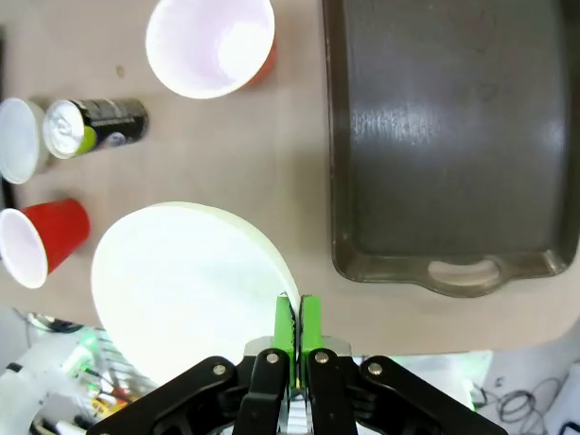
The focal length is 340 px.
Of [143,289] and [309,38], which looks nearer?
[143,289]

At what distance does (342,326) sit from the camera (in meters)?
0.389

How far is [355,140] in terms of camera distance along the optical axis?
0.322m

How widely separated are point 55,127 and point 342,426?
0.306m

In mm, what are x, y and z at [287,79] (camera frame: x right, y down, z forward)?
(-3, -133, 315)

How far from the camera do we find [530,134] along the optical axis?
287 mm

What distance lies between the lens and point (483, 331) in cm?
36.3

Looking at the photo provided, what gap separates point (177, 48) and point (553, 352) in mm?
1946

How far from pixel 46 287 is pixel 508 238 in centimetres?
66.0

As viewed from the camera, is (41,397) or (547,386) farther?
(547,386)

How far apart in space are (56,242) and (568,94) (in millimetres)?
586

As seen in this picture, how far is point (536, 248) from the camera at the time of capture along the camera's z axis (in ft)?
1.054

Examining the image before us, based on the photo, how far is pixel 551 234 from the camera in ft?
1.027

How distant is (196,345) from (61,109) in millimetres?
225

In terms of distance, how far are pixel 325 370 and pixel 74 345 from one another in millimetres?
776

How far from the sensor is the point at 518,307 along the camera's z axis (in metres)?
0.347

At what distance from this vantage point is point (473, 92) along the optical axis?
287 millimetres

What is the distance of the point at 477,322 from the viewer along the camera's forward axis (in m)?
0.361

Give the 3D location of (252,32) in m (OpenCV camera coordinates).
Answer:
(-0.038, -0.183, 0.305)

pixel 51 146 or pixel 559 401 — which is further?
pixel 559 401

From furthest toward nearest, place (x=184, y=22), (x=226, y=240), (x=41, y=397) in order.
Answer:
1. (x=41, y=397)
2. (x=184, y=22)
3. (x=226, y=240)

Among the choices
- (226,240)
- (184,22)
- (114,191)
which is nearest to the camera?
(226,240)

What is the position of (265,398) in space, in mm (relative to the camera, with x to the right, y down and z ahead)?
(-7, 48, 83)
